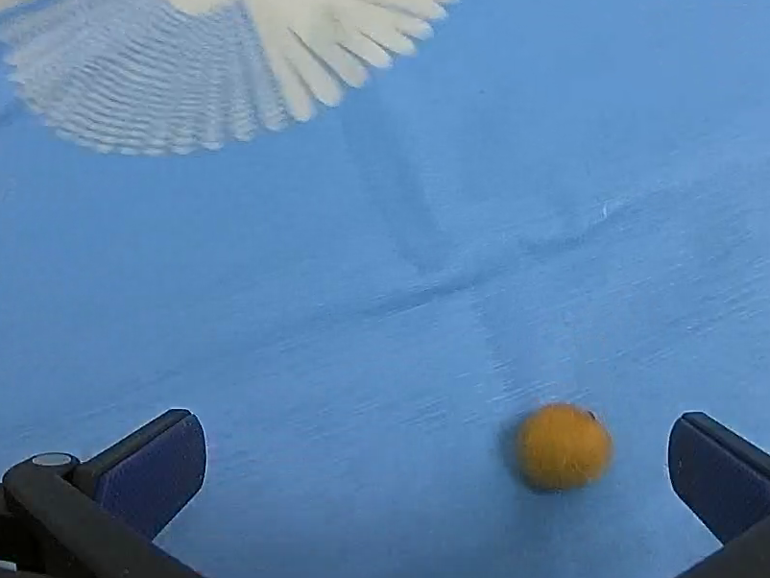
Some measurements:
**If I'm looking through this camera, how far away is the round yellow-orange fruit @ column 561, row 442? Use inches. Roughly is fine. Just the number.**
8

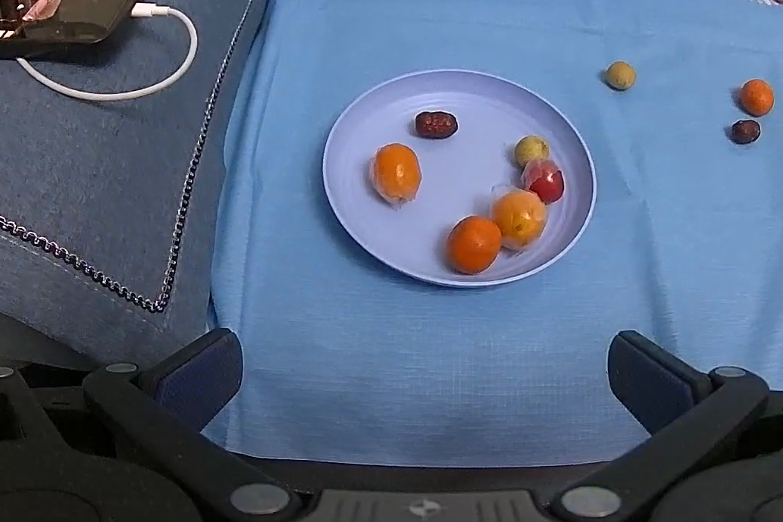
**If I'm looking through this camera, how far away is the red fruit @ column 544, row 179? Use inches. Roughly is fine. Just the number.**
16

